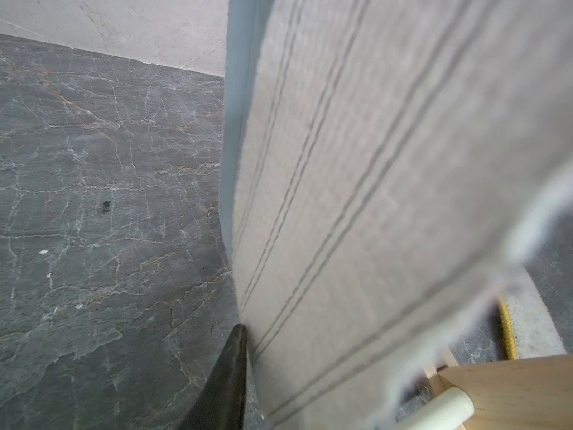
The estimated depth of point 246,323 from the camera is 9.1 cm.
Measured point to point, point 243,358 and point 156,221 are 11.4 cm apart.
The z-distance from the camera to point 156,221 is 15.5 cm.
In the real scene, point 184,298 and point 13,262 are separated by 9.0 cm, point to point.
The distance from the camera to point 48,209 is 13.4 cm.
